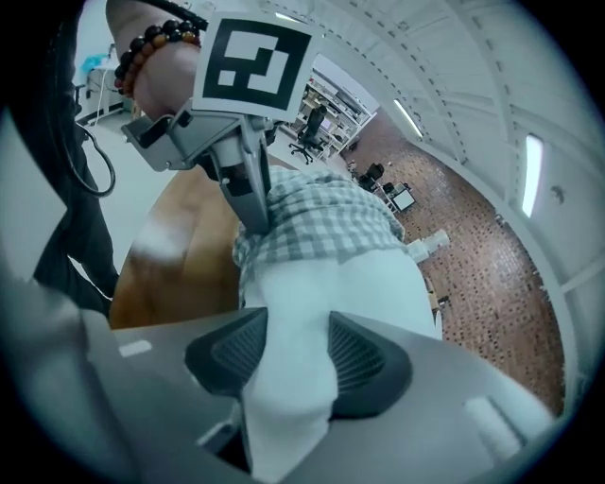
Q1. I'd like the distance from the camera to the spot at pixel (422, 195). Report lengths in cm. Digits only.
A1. 263.3

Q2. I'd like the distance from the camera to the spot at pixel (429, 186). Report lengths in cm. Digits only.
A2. 251.0

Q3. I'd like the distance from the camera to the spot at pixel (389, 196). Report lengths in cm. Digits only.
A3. 291.3

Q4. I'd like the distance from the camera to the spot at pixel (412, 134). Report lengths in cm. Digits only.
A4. 295.8

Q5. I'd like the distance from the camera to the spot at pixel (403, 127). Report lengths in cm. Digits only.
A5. 291.9

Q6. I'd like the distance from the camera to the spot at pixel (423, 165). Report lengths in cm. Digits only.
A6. 276.7

